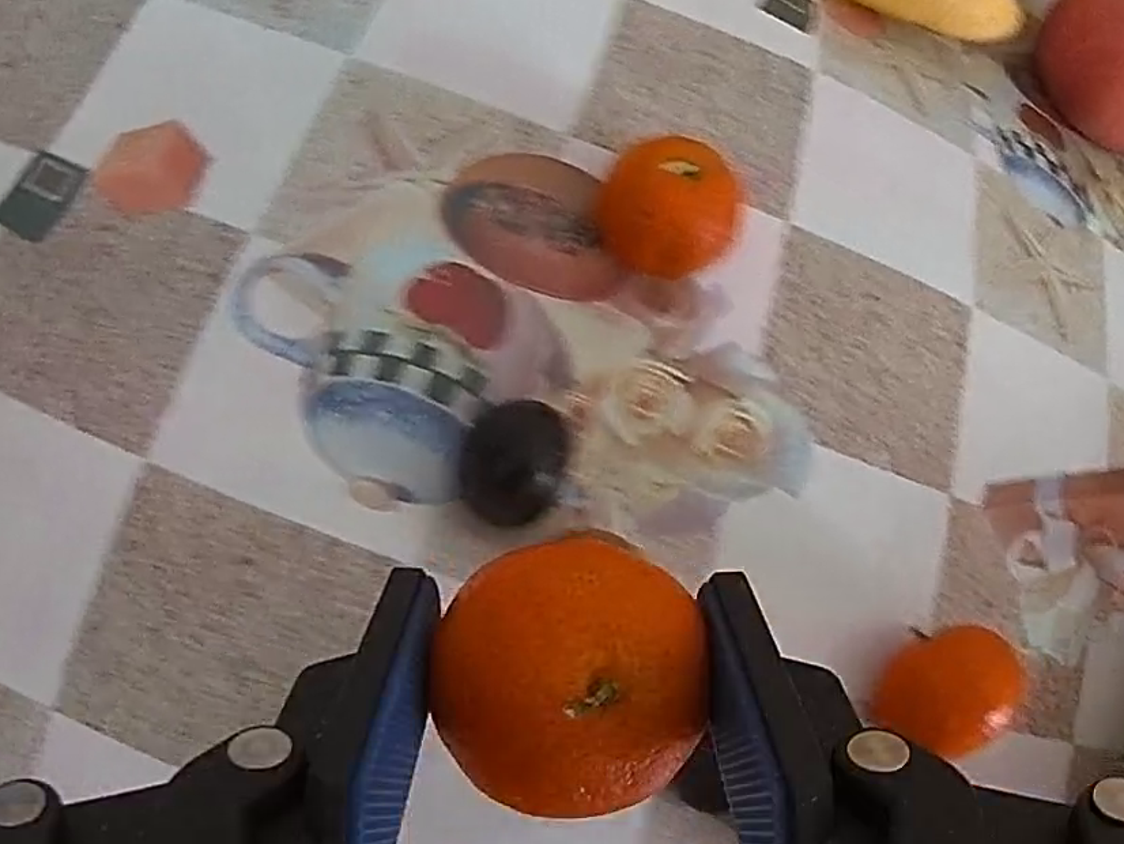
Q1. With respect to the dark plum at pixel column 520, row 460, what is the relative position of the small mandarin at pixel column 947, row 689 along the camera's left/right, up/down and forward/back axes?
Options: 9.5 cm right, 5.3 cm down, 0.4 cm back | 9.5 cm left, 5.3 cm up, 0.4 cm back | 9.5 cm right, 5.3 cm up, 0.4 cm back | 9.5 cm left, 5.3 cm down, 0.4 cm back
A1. 9.5 cm right, 5.3 cm down, 0.4 cm back

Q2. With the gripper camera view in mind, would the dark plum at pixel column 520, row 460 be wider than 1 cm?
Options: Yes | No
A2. Yes

